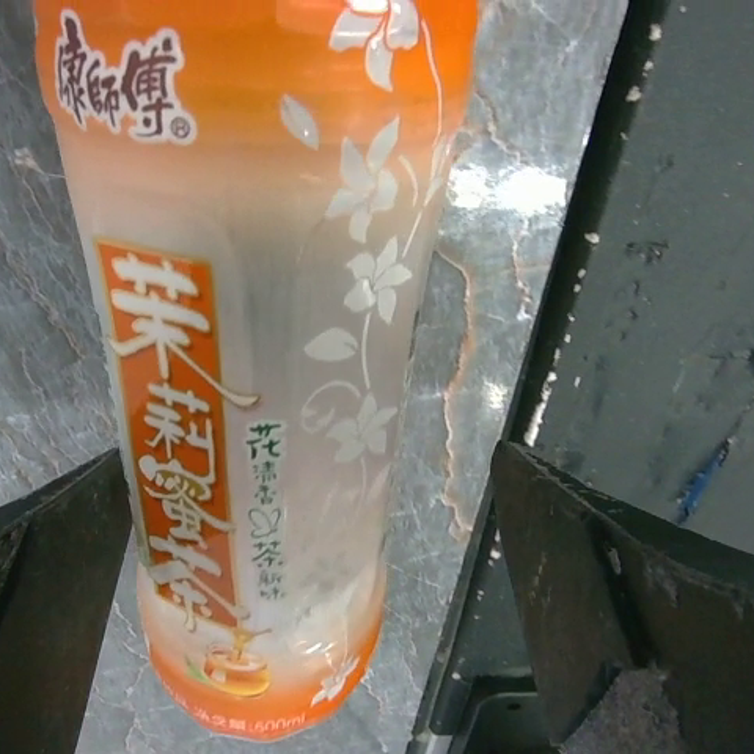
The bottle appears at a camera distance of 3 inches.
